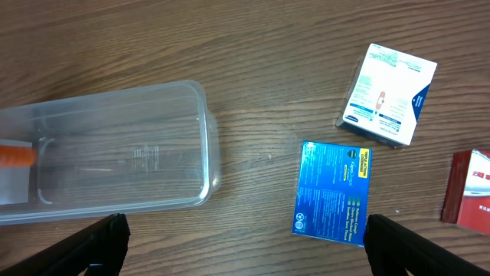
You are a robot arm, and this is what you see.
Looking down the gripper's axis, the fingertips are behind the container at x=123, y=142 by 26.4cm.
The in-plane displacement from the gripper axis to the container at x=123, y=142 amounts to 18.2cm to the left and 9.3cm down.
